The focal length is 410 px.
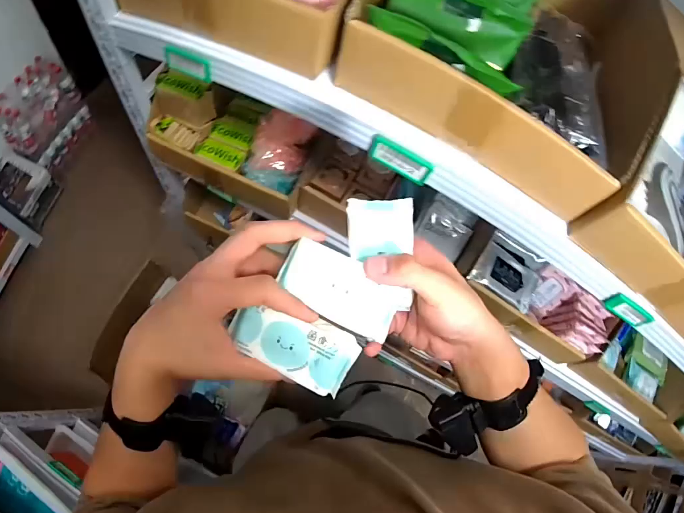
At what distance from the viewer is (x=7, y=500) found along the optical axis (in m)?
0.427

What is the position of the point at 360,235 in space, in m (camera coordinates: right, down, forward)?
(0.014, -0.015, 0.299)

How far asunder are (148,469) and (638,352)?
1.013 metres

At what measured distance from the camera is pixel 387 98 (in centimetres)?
40.5

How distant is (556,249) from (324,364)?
32.7cm

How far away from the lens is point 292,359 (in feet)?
0.924

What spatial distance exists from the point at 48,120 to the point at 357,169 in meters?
1.451

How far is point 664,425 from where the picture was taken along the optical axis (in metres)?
0.727

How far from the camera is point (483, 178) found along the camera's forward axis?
1.398 ft

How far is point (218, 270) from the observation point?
0.907 feet

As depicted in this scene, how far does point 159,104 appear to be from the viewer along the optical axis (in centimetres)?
64.3

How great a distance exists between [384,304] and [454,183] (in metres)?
0.209

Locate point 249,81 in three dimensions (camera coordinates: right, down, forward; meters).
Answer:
(-0.104, -0.205, 0.434)

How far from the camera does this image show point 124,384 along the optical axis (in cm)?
28.4

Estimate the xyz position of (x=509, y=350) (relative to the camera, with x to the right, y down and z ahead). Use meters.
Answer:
(0.143, 0.077, 0.319)

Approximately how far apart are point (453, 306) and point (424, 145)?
212mm

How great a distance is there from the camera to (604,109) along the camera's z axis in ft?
1.337
